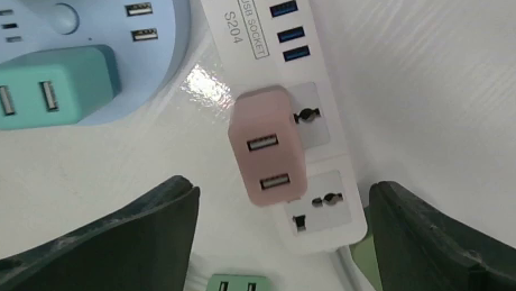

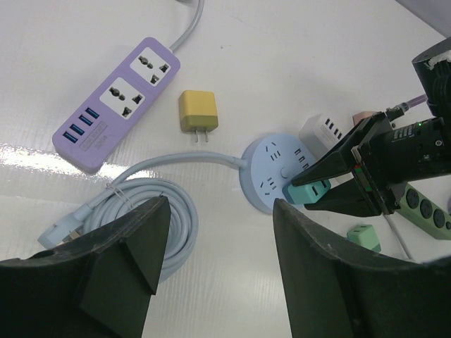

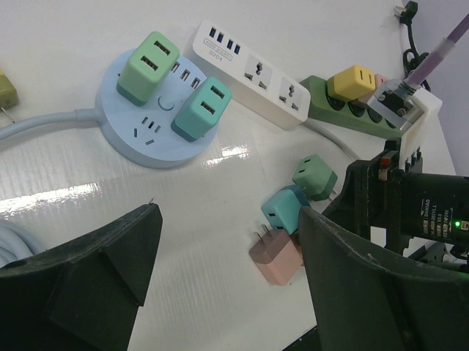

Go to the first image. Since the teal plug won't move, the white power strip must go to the left in the image to meet it.
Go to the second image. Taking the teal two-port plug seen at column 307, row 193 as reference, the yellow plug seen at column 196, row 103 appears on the left side in the photo.
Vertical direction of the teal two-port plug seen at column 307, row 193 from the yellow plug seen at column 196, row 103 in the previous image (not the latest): down
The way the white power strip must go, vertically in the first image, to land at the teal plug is down.
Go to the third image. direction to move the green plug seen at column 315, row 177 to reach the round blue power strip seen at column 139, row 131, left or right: left
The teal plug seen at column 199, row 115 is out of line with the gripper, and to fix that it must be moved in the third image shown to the right.
